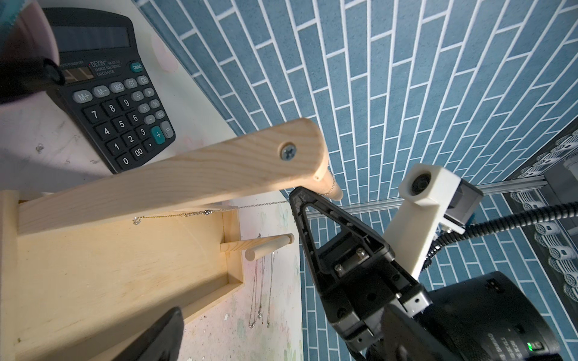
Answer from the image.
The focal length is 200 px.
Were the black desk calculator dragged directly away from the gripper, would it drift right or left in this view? Left
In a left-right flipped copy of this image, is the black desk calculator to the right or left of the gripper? Right
